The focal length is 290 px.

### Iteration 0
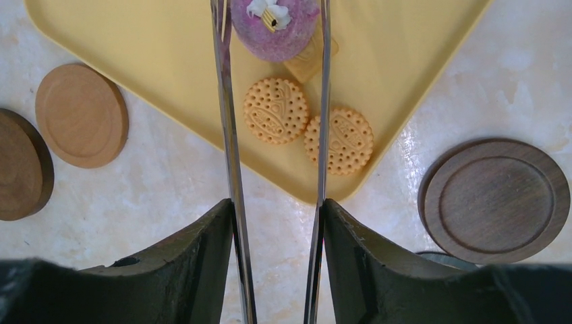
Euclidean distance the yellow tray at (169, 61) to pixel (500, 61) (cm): 23.4
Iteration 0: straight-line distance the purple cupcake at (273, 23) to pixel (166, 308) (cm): 14.1
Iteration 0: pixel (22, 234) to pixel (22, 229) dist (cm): 0.6

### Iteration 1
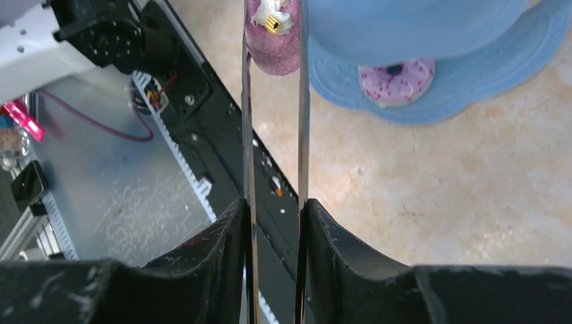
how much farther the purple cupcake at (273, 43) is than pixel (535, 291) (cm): 12.5
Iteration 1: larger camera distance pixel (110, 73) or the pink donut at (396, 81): pixel (110, 73)
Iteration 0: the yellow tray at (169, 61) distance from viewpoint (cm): 22.7
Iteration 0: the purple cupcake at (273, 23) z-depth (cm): 15.4
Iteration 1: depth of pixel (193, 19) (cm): 42.4
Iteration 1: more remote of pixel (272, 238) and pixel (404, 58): pixel (272, 238)
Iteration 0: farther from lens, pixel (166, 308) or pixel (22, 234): pixel (22, 234)
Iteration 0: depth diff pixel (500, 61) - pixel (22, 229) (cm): -11.3
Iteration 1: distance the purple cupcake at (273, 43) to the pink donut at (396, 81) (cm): 14.9
